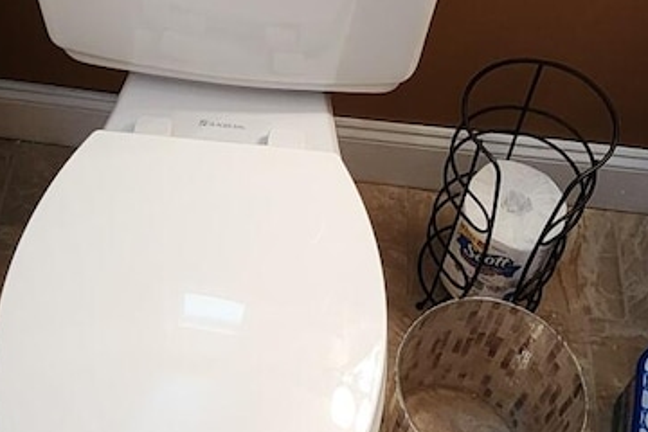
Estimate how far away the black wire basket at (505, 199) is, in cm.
135.4
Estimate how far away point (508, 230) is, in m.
1.300
